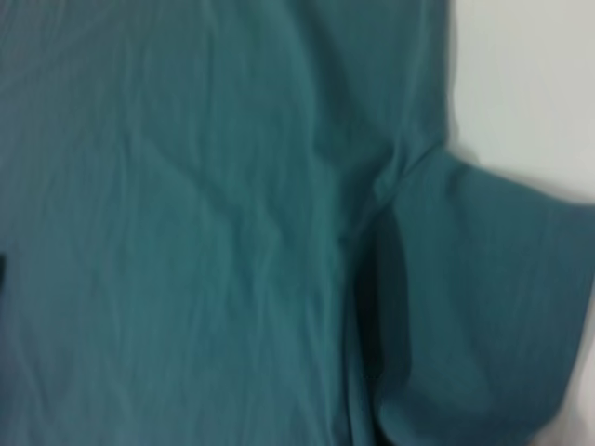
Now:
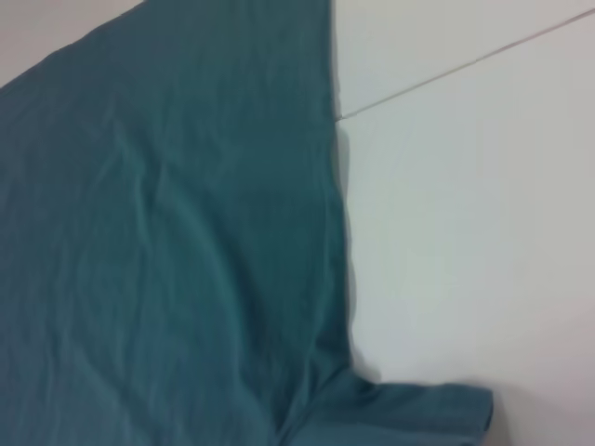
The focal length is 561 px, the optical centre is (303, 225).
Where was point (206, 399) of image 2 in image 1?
[284, 183]
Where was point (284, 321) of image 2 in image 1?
[370, 98]
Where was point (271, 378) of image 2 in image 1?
[354, 158]
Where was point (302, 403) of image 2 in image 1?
[389, 182]
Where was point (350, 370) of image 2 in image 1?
[445, 149]
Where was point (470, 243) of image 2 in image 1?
out of view
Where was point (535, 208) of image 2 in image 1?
out of view
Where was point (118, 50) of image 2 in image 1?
out of view
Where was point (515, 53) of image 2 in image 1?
out of view
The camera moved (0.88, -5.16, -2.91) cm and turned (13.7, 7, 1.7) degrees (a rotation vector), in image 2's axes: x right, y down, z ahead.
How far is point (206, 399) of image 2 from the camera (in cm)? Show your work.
In image 1: (284, 183)
Lens distortion: small
With the camera's turn undone = (284, 183) rotated by (-13.7, -7, -1.7) degrees = (215, 320)
Parallax in y = 320 − 399 = -79 px
Pixels from centre = 320 − 225 = 95 px
Depth = (focal length × move down − pixels from centre × move ahead) ÷ parallax = (561 × (-5.16) − 95 × (-2.91)) ÷ (-79) = (-2894.76 − (-276.45)) ÷ (-79) = -2618.31 ÷ (-79) = 33.1 cm
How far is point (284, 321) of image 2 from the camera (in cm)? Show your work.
In image 1: (370, 98)
Lens distortion: small
With the camera's turn undone = (370, 98) rotated by (-13.7, -7, -1.7) degrees = (298, 234)
Parallax in y = 234 − 321 = -87 px
Pixels from centre = 234 − 225 = 9 px
Depth = (focal length × move down − pixels from centre × move ahead) ÷ parallax = (561 × (-5.16) − 9 × (-2.91)) ÷ (-87) = (-2894.76 − (-26.19)) ÷ (-87) = -2868.57 ÷ (-87) = 33.0 cm
